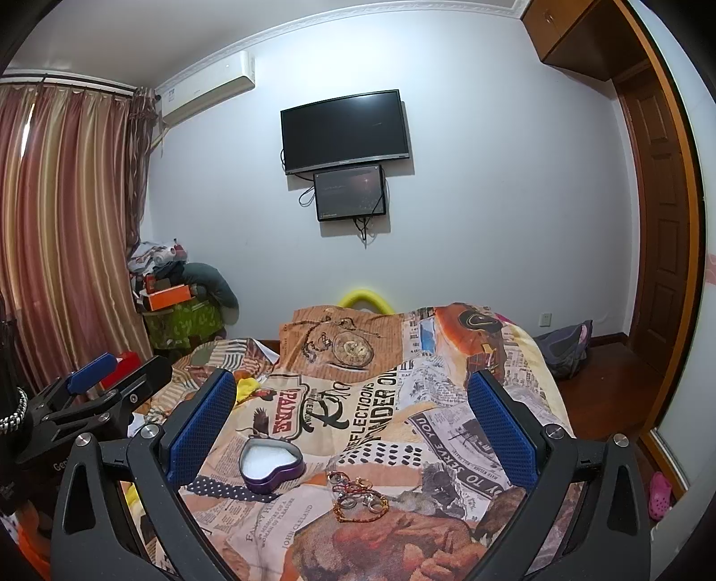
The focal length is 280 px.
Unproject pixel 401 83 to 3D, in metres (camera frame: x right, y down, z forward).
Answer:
(0.318, -1.291, 1.292)

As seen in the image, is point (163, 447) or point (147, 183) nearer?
point (163, 447)

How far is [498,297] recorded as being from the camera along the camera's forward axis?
5.043ft

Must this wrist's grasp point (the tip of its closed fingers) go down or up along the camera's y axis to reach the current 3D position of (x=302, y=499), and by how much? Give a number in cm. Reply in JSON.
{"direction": "down", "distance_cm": 21.9}

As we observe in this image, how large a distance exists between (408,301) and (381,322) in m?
0.706

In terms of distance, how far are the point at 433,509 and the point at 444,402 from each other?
258 millimetres

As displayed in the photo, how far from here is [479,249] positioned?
4.873 feet

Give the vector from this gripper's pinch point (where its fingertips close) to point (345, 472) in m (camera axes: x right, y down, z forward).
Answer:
(-0.006, 0.201, 0.189)

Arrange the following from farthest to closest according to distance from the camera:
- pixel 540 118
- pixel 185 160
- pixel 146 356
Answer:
pixel 185 160 → pixel 146 356 → pixel 540 118

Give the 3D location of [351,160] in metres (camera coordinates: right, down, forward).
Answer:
(0.016, -0.764, 1.426)

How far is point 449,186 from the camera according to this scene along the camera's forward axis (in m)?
1.425

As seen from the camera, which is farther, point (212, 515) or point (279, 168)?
point (279, 168)

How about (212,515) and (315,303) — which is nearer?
(212,515)

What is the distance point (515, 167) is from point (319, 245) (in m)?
1.310

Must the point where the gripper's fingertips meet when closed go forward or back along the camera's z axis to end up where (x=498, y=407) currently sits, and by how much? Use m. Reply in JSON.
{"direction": "back", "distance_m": 0.042}

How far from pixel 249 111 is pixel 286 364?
1731mm

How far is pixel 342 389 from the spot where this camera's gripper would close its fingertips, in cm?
55.3

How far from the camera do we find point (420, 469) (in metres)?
0.307

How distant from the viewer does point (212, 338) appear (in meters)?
1.820

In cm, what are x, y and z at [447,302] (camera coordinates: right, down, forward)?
(59.8, 4.2, 161.5)

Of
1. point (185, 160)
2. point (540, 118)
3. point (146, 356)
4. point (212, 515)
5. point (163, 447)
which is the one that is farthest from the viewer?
point (185, 160)

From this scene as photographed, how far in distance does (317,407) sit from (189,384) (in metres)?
0.741

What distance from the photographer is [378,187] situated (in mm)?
1434

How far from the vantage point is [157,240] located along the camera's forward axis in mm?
1916

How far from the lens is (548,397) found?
0.475m

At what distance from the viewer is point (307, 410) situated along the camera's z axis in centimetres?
51.7

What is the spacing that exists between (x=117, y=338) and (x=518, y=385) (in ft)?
7.070
